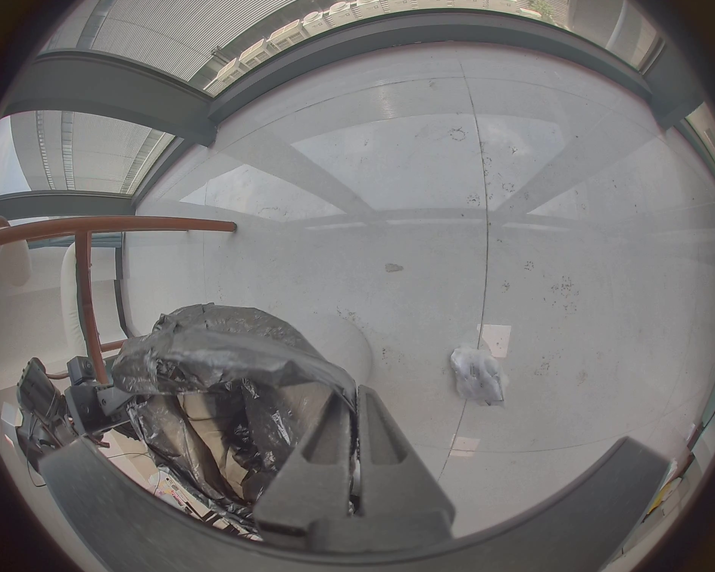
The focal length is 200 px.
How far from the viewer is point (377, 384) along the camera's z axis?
0.38 metres

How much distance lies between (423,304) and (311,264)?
23.7 centimetres

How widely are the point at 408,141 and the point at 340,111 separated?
0.18m

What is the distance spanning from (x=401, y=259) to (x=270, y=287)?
1.037ft

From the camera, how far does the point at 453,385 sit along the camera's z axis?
12.84 inches

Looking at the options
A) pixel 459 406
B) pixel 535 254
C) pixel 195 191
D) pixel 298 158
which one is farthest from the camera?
pixel 195 191

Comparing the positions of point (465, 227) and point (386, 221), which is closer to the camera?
point (465, 227)

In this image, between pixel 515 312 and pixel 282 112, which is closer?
pixel 515 312

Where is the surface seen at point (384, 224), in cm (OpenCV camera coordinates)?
(4.8, -11.0, 34.2)

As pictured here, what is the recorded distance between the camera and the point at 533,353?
267 mm

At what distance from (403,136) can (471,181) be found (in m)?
0.15

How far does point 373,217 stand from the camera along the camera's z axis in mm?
347

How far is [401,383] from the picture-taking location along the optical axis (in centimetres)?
36.4

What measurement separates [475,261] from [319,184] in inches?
13.17

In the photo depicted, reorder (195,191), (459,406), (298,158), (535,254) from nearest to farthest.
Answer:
1. (535,254)
2. (459,406)
3. (298,158)
4. (195,191)

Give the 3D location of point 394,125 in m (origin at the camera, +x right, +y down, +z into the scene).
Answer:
(0.070, -0.308, 0.309)

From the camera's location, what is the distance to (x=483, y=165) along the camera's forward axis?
0.872ft

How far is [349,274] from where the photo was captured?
1.239ft

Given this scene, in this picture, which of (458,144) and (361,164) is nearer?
(458,144)

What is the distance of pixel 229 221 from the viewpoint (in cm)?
46.4

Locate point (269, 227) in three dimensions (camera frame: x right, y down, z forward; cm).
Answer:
(-21.3, -14.0, 43.8)

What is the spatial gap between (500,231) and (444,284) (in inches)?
5.17

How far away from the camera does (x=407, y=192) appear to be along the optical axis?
0.32 meters
